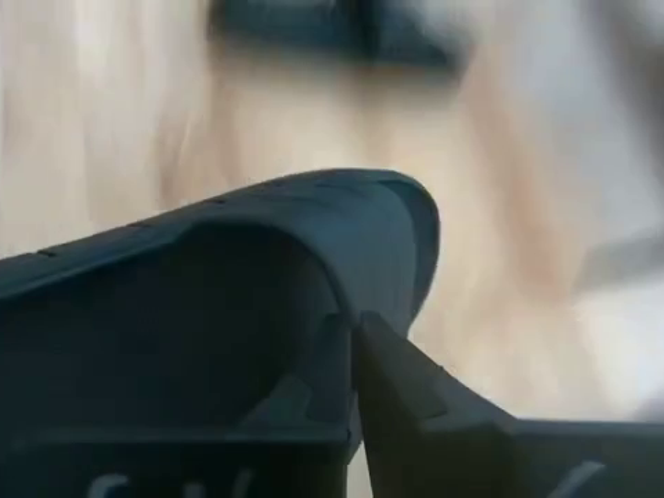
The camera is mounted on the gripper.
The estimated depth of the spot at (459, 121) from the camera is 0.45 m.
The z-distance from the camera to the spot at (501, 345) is 0.38 m.
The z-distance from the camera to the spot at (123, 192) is 0.30 m.
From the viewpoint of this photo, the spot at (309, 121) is 0.38 m away.
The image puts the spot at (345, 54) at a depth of 0.38 m.
